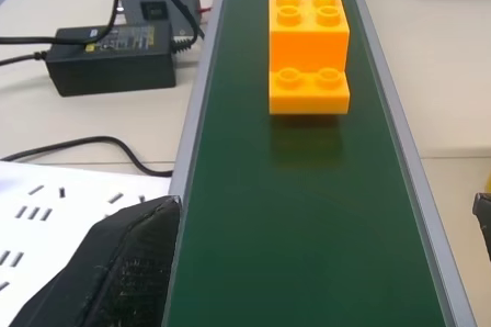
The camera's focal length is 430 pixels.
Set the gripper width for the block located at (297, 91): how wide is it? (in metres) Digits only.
0.017
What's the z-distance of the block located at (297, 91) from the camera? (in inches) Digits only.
6.9
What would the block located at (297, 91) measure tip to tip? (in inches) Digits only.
1.2
